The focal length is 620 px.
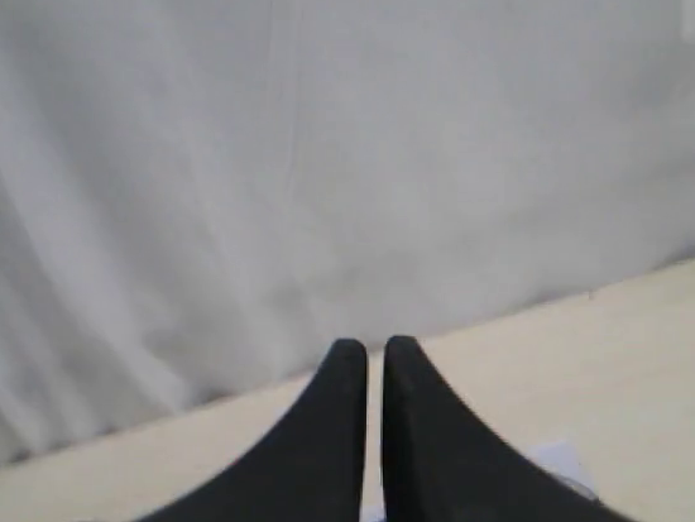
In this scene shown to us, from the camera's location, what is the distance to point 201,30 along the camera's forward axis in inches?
22.84

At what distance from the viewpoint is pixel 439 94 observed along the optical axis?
604mm

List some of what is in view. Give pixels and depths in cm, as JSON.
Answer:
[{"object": "white curtain", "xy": [331, 149], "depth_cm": 62.8}]

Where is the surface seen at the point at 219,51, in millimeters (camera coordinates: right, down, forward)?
(-122, -199, 588)

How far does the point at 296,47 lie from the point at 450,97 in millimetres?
157

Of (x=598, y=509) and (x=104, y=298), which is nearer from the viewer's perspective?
(x=598, y=509)

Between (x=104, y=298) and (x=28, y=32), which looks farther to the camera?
(x=104, y=298)

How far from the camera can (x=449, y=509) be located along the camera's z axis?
62 mm

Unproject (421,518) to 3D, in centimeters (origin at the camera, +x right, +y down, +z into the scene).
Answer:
(0.8, 2.6, 6.5)

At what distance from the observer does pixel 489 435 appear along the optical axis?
82mm

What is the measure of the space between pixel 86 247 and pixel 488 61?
0.46m

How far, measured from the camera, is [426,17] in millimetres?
576

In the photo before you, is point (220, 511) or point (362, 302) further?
point (362, 302)

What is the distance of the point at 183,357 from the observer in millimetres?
736

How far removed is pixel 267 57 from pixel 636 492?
47.2cm

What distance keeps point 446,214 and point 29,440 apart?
0.58 m

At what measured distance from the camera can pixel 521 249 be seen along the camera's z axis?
676mm

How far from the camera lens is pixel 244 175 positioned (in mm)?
639
